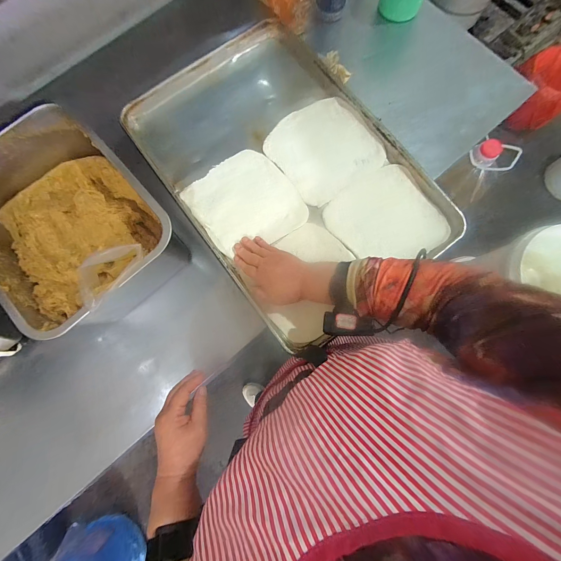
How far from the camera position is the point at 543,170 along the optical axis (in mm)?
1393

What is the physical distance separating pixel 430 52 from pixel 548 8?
147.8cm

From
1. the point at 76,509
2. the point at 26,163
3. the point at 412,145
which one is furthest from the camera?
the point at 76,509

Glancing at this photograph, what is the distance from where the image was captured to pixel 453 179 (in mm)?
1027

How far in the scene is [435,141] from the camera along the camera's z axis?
0.603 metres

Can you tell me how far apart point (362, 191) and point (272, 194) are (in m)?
0.178

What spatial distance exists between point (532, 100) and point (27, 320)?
7.171ft

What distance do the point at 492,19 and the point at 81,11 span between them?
5.163 ft

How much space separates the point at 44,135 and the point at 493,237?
6.583ft

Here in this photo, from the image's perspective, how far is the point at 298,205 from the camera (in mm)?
491

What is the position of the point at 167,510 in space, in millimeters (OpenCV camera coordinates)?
(-136, 276, 306)

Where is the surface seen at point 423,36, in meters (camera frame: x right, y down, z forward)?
(0.360, -0.614, 0.641)

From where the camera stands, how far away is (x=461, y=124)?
60.2 cm

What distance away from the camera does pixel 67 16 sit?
1.930 ft

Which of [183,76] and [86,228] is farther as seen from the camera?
[183,76]

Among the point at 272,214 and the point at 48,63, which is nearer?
the point at 272,214

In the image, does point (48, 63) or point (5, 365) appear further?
point (48, 63)

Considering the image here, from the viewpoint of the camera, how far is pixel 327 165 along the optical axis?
499 mm

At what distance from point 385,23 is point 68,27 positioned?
2.562 ft

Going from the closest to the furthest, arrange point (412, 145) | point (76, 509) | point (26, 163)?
point (26, 163) < point (412, 145) < point (76, 509)

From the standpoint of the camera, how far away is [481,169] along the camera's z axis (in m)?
0.927

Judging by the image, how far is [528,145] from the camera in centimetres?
153.1

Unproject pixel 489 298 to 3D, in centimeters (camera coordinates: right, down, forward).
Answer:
(19.5, 1.7, 23.7)
